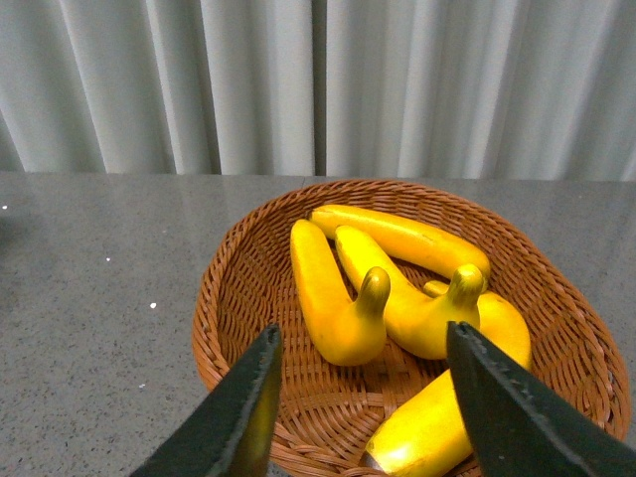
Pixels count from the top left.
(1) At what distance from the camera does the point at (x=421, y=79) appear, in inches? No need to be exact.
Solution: 22
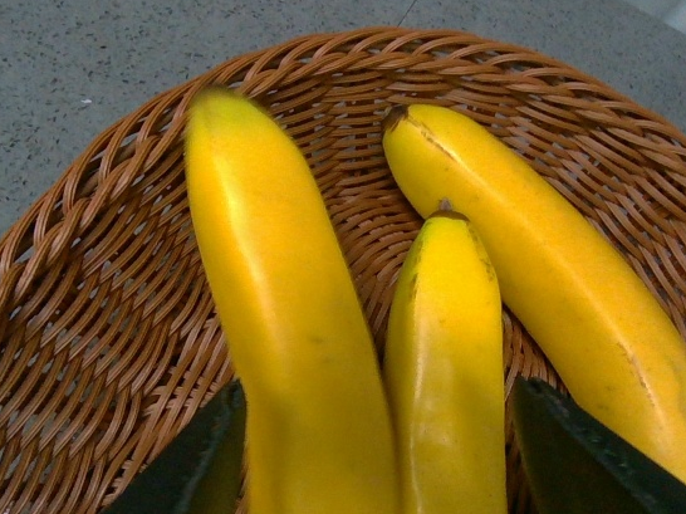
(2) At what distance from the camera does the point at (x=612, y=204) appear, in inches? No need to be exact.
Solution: 8
